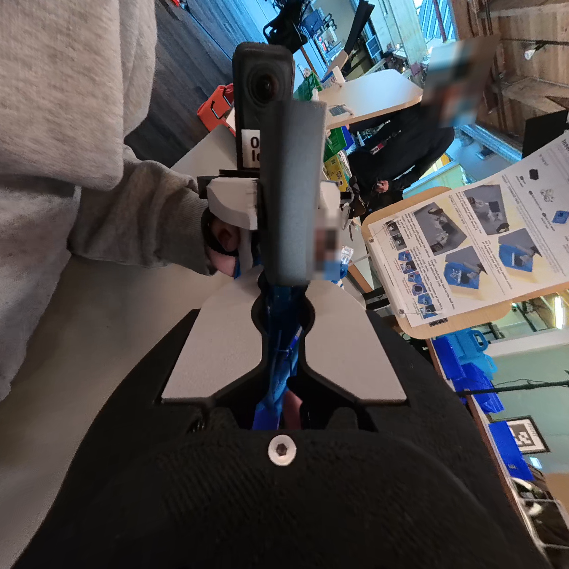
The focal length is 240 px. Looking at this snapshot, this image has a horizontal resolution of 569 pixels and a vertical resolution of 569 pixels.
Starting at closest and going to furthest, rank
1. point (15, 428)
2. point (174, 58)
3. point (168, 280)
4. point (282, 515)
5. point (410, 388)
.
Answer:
point (282, 515), point (410, 388), point (15, 428), point (168, 280), point (174, 58)

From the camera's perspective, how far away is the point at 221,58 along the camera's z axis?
260.4 centimetres

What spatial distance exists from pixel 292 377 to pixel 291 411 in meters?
0.021

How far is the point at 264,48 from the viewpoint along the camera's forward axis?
6.42 inches

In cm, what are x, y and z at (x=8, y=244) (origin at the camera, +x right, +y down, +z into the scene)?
(-15.3, -2.2, 13.2)

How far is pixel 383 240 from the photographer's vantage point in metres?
0.615

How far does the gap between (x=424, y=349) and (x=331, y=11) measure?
253.29 inches

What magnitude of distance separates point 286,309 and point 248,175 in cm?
11.5

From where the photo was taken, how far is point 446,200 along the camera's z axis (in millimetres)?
581

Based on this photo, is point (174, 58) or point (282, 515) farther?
point (174, 58)

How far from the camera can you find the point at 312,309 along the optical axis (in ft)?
0.313

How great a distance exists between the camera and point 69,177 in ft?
0.365

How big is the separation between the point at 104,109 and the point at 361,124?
2.041 m

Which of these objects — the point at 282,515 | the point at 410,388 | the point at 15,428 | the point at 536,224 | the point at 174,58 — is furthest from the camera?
the point at 174,58

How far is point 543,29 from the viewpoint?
3.344 meters

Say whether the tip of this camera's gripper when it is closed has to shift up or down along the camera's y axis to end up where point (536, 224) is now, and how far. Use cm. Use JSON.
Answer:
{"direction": "up", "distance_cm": 12.4}

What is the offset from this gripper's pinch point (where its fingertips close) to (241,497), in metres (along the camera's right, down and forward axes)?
(-0.007, 0.047, -0.101)

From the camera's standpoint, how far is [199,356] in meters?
0.076

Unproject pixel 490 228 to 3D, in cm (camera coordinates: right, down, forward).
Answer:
(47.7, -13.0, 55.1)

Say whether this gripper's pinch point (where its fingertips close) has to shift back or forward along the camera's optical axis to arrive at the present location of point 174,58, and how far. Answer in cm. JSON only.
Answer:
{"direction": "forward", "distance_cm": 173.6}

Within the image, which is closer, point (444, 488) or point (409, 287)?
point (444, 488)

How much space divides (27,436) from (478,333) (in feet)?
8.044

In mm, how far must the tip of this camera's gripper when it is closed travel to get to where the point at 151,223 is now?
150

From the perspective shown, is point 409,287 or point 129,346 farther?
point 409,287

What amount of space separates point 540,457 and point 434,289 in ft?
11.515

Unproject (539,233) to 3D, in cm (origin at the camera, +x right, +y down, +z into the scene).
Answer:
(55.8, -11.2, 52.2)

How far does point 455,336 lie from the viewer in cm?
197.6
